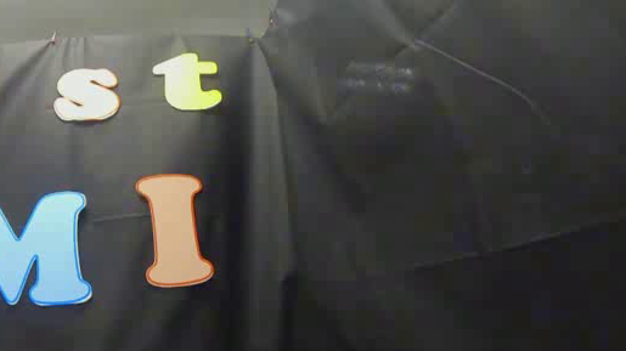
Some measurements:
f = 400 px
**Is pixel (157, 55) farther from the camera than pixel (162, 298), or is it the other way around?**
Pixel (157, 55) is the farther one.

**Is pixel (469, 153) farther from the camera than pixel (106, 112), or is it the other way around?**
Pixel (106, 112) is the farther one.

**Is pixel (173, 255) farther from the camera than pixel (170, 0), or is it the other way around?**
Pixel (170, 0) is the farther one.

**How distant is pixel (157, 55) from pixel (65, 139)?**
Somewhere around 49.9 centimeters.

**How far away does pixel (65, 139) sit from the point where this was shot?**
The camera is 94.0 centimeters from pixel (65, 139).

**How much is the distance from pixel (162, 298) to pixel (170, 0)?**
Estimated: 237.9 centimeters.

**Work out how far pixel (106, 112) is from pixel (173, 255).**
53.5 centimeters

